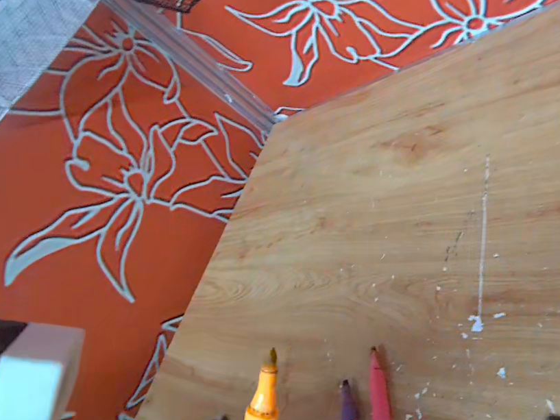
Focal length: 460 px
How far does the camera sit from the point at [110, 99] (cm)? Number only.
84.9
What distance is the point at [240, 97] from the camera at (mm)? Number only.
957
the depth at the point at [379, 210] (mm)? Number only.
548
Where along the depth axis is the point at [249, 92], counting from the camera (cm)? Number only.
95.7
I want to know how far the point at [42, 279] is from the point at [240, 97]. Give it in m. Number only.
0.439
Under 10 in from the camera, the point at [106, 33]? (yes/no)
no
